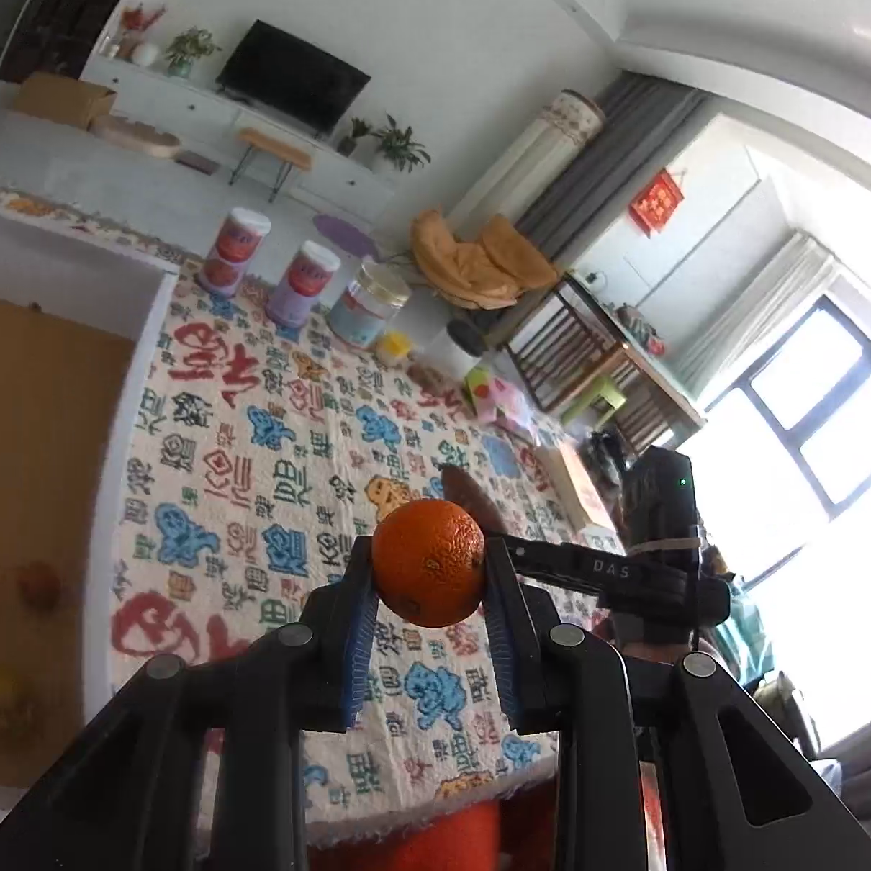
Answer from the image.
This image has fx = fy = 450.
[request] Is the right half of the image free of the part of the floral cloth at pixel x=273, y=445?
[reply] yes
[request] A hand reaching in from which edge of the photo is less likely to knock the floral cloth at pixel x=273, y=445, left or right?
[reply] right
